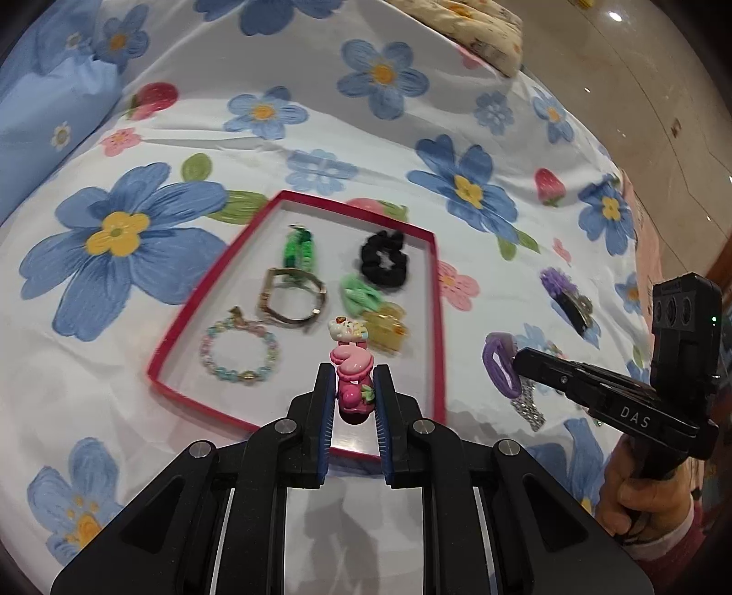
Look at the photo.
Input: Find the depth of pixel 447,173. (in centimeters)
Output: 51.7 cm
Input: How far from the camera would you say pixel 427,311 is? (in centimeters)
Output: 29.7 cm
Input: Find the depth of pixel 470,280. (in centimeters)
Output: 35.7 cm
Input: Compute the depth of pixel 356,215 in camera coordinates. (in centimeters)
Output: 36.1 cm
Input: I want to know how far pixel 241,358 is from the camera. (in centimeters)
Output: 20.9 cm
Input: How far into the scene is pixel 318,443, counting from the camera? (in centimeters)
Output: 7.4 cm
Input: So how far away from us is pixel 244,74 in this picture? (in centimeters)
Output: 35.9 cm
